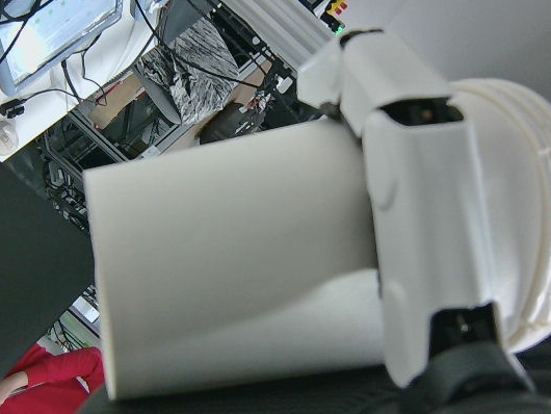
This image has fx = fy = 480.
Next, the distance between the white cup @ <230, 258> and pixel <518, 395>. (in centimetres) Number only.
6.2
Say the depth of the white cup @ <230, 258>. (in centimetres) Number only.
11.0
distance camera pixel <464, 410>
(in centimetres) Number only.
8.4
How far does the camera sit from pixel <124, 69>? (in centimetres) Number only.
127.1
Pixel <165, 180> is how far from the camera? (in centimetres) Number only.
11.9
